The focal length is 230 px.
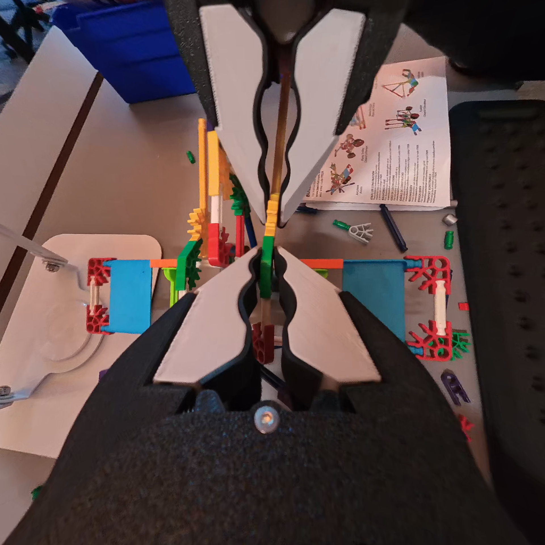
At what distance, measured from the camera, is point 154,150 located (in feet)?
1.04

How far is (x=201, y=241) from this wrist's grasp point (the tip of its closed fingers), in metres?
0.05

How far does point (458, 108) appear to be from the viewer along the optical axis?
249 millimetres

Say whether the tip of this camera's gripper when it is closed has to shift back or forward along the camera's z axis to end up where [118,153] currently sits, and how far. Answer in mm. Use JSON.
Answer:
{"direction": "forward", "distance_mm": 172}

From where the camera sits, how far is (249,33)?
0.301ft

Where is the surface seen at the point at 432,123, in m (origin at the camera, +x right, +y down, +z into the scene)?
(0.171, -0.159, 0.243)

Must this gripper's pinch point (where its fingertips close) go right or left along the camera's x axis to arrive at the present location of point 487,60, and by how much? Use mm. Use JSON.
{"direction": "right", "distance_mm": 215}

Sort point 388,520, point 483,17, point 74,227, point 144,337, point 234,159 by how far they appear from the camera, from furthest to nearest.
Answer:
point 74,227 > point 483,17 > point 234,159 > point 144,337 > point 388,520

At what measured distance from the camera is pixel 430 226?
0.23 metres

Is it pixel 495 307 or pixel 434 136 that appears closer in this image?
pixel 495 307

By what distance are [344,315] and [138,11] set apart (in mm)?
379

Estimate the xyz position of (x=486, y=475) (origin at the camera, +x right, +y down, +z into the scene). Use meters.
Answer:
(0.159, 0.150, 0.170)

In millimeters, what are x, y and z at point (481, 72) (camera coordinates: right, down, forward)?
(250, -239, 274)

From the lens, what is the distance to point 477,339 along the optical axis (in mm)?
191

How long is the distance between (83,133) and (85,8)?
0.15 meters

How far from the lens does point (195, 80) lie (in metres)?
0.10

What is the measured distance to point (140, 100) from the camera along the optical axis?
346mm

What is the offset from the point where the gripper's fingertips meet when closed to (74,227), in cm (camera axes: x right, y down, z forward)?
(-25.5, -4.2, 14.2)

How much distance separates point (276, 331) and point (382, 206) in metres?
0.17

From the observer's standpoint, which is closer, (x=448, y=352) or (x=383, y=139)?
(x=448, y=352)

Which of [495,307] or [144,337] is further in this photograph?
[495,307]

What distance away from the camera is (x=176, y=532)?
0.122 ft

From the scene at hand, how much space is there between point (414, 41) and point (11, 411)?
2.114ft

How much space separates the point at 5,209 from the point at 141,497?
46.5 centimetres

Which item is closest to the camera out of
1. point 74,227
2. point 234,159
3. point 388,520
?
point 388,520

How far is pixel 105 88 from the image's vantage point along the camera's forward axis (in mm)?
372

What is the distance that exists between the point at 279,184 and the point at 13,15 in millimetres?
3282
